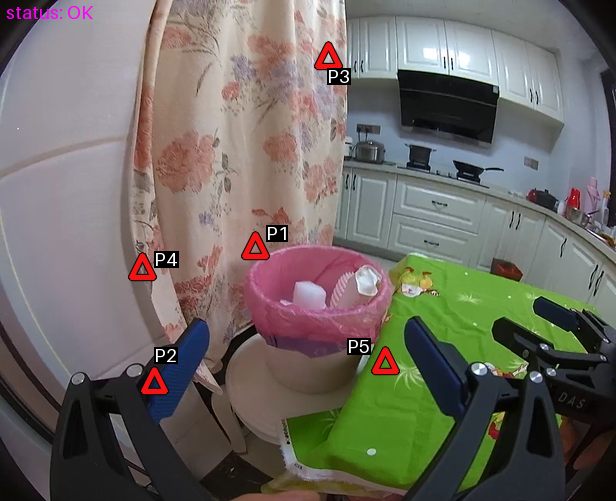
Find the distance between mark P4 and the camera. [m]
0.257
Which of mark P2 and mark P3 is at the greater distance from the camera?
mark P3
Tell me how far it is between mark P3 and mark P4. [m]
0.736
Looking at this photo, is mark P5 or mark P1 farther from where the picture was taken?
mark P1
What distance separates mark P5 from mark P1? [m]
0.364
